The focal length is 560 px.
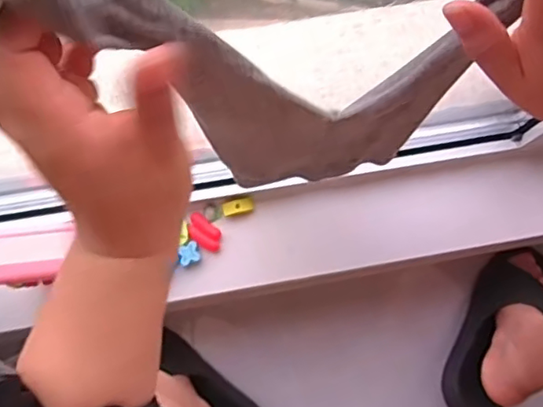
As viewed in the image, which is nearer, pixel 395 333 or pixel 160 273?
pixel 160 273

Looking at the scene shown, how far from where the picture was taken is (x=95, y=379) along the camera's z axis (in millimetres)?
263

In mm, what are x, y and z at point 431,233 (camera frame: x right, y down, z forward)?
(196, 34, 701)

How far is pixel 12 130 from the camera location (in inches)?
8.94

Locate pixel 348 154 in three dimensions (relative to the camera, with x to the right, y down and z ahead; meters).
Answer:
(0.078, -0.052, 0.569)

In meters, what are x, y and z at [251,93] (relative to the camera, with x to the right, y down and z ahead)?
(-0.014, -0.077, 0.383)

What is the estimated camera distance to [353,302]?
1235 millimetres

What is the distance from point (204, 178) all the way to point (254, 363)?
63.6cm

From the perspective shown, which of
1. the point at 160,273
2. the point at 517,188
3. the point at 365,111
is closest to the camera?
the point at 160,273

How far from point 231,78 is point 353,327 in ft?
3.092

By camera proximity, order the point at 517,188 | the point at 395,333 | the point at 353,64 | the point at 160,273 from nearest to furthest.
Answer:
the point at 160,273 < the point at 517,188 < the point at 353,64 < the point at 395,333

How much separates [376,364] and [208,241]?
544 millimetres

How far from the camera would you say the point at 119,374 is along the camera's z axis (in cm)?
27.2

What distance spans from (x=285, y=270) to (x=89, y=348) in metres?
0.477

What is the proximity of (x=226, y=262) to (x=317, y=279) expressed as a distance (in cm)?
11.8

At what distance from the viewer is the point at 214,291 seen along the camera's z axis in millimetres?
725

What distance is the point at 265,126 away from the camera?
1.481ft

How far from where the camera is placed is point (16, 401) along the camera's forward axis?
24.1 cm

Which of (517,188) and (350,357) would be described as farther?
(350,357)

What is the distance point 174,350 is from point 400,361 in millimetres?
469

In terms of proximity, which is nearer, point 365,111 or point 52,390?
point 52,390

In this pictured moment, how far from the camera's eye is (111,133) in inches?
8.86

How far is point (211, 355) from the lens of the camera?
121.0 centimetres
